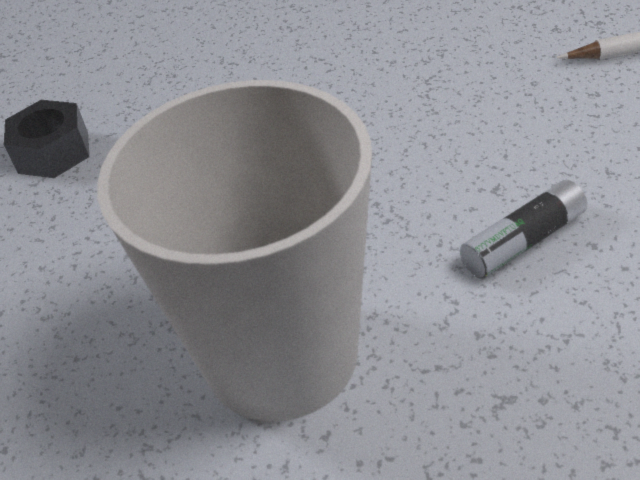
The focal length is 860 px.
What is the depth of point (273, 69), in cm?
41.4
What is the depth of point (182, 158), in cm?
26.2
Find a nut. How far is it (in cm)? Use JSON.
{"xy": [50, 148], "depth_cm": 36.6}
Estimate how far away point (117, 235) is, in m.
0.218
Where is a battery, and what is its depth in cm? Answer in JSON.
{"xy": [523, 228], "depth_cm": 30.4}
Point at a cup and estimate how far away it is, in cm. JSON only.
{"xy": [245, 198], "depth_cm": 28.0}
